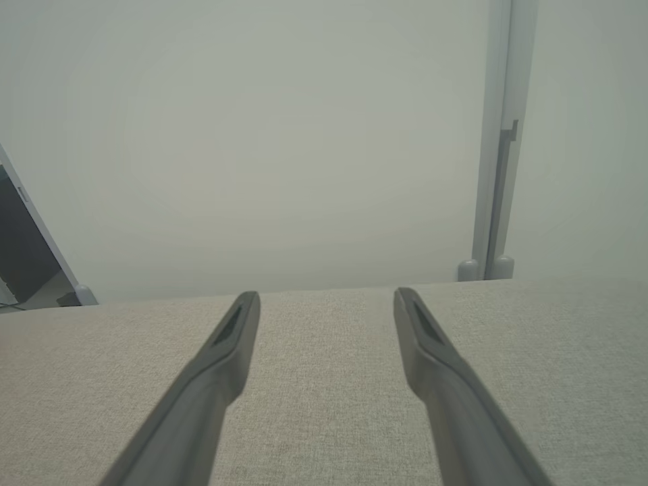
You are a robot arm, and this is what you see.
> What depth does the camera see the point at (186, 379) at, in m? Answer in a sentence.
The estimated depth of the point at (186, 379) from the camera is 0.072 metres.
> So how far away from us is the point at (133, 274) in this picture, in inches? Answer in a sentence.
The point at (133, 274) is at a depth of 30.1 inches.
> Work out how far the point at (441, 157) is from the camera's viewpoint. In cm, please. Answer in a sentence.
Looking through the camera, the point at (441, 157) is about 57.1 centimetres away.
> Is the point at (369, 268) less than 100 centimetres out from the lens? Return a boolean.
True
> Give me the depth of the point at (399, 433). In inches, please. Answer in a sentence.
The depth of the point at (399, 433) is 9.6 inches.
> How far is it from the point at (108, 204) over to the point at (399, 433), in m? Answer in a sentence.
Between the point at (108, 204) and the point at (399, 433), the distance is 0.704 metres.
